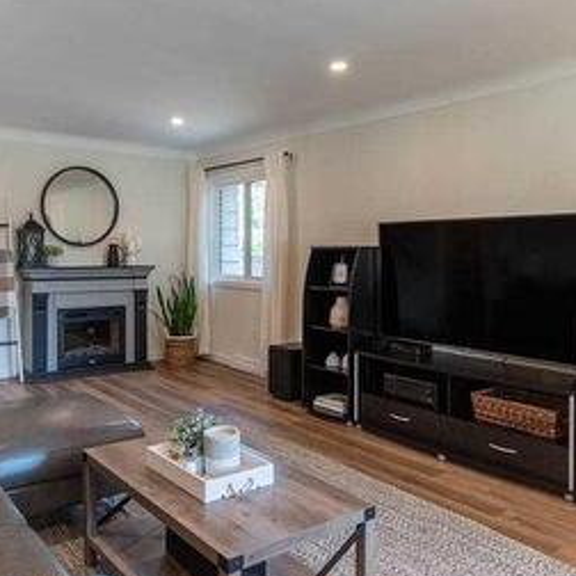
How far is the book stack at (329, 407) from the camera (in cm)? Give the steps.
Edge pixels: (311, 406), (347, 406)
Actual size ≈ 26.8 cm
Size in the image = 347 - 311 = 36 px
Focal length ≈ 610 px
Depth = focal length * actual size / size in the image = 610 * 26.8 / 36 = 454.1 cm
